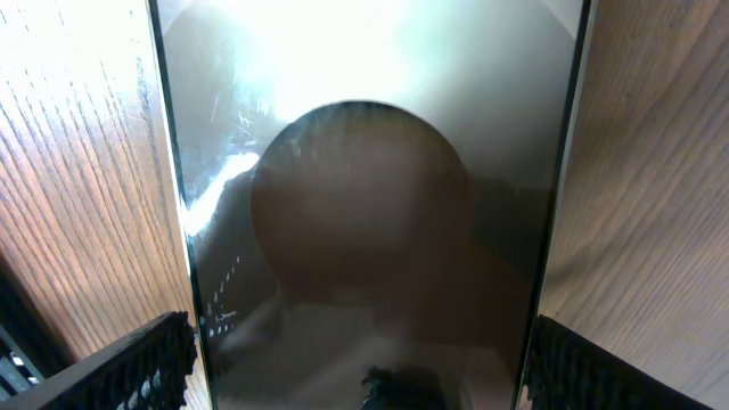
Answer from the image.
**Question:** Work out how far the surface at (85, 126) is from the camera's viewpoint. Tell me briefly.
**Answer:** Approximately 190 mm.

**Question:** How far does the surface at (97, 204) lie from the point of view of this shot? Tell me briefly.
**Answer:** Roughly 216 mm from the viewpoint.

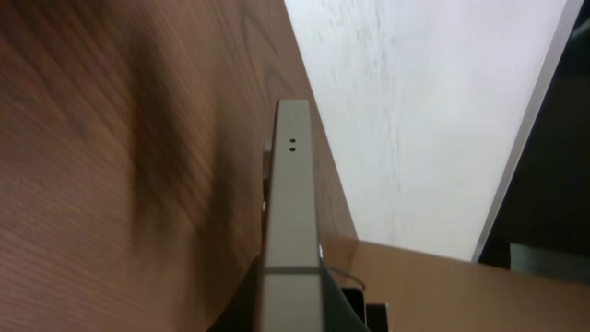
**Question:** Work out how far the surface at (177, 242) is from the camera's viewpoint. Tell me briefly.
**Answer:** Approximately 327 mm.

**Question:** How far does the surface at (7, 234) lie from the point of view of this shot? Tell me briefly.
**Answer:** Roughly 195 mm from the viewpoint.

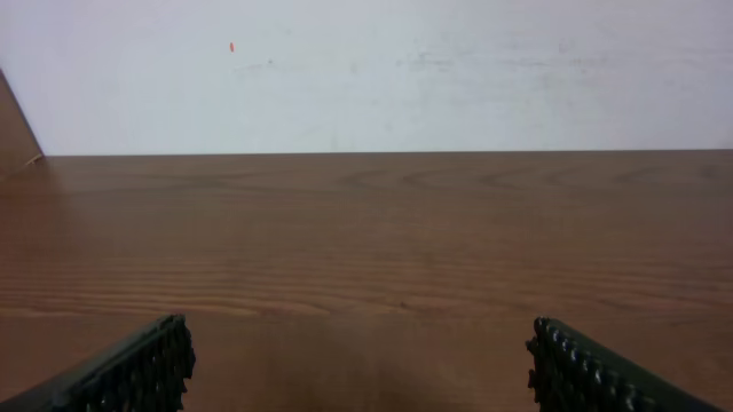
**Question:** Work out how far the surface at (324, 393) is from the camera's viewpoint. Tell me briefly.
**Answer:** Approximately 255 mm.

**Question:** How far does the surface at (376, 389) lie from the point of view of this shot? Tell me briefly.
**Answer:** Roughly 258 mm from the viewpoint.

